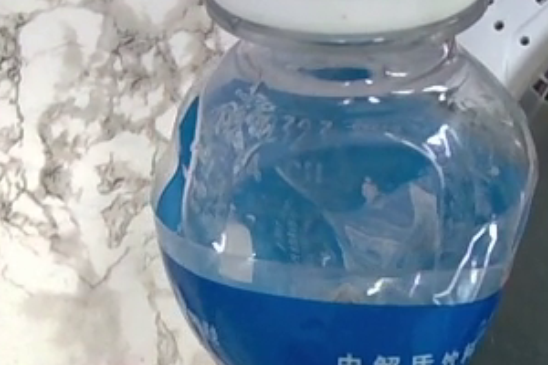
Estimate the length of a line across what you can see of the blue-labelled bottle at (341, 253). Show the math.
True size ≈ 4.2 cm
Endpoints: (163, 253), (514, 253)
Apparent size = 514 − 163 = 351 px
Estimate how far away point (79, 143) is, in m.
0.47
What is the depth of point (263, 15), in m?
0.07
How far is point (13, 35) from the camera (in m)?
0.49
